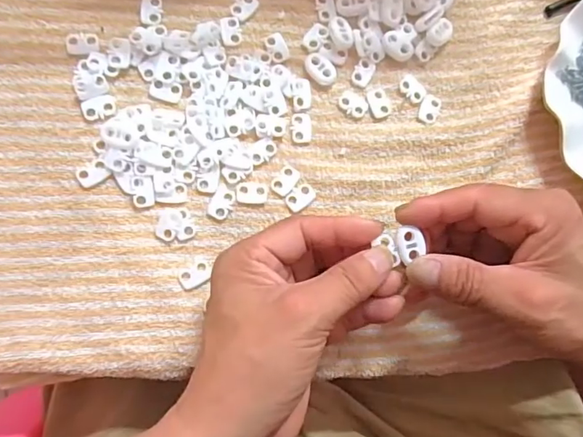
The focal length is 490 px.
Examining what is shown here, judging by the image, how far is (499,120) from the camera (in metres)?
0.320

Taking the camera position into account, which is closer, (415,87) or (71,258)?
(71,258)

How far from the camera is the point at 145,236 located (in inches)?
11.52

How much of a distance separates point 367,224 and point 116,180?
14.9cm

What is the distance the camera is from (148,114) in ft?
0.972

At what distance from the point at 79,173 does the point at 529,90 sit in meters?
0.291

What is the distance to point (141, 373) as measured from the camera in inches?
11.28

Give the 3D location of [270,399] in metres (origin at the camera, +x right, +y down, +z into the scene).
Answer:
(-0.009, 0.079, 0.215)

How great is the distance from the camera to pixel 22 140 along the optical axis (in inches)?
11.50

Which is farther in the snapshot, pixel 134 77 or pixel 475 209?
pixel 134 77

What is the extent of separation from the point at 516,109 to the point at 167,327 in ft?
0.855

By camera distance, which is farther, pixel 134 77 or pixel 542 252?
pixel 134 77

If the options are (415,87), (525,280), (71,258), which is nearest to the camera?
(525,280)

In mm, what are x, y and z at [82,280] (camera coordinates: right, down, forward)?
(-120, 35, 287)

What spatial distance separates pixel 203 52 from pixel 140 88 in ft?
0.144

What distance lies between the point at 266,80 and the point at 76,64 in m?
0.112

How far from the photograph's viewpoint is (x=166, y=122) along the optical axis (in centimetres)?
29.6

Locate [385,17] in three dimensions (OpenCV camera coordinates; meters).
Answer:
(0.061, -0.129, 0.313)

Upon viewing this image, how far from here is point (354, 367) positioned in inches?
11.78

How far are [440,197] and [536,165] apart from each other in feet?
0.377

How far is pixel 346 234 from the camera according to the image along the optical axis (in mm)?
259

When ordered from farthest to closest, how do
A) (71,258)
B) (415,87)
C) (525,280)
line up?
(415,87)
(71,258)
(525,280)

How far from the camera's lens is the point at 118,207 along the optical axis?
0.962 feet
